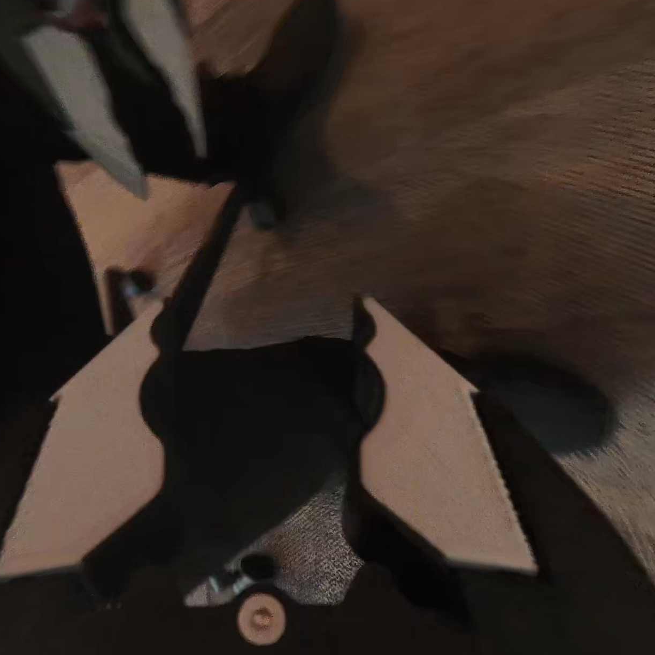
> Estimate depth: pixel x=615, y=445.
roughly 0.491 meters
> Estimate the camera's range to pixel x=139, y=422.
roughly 0.079 meters
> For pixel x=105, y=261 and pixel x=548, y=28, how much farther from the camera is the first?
roughly 0.485 meters
